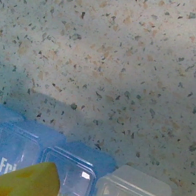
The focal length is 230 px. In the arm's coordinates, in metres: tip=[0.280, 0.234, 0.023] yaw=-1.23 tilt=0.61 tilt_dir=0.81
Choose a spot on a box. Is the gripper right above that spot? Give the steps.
Box: at (68, 171)
Where the gripper would land: (136, 173)
Error right in the image: about -0.028 m
Error up in the image: about 0.001 m
Image right, in the arm's axes = (cos(yaw), sin(yaw)) = (cos(-1.23), sin(-1.23)) = (0.334, -0.942)
Image up, in the arm's axes = (-sin(yaw), cos(yaw)) = (0.942, 0.334)
Move = error right * image right + error up * image up = -0.028 * (0.334, -0.942) + 0.001 * (0.942, 0.334) = (-0.008, 0.027) m
New position = tip + move = (0.280, 0.234) + (-0.008, 0.027) = (0.272, 0.261) m
Length of the move = sqrt((-0.008)^2 + 0.027^2) = 0.028 m
Lined up (within 0.02 m)? 0.028 >= 0.02, so no
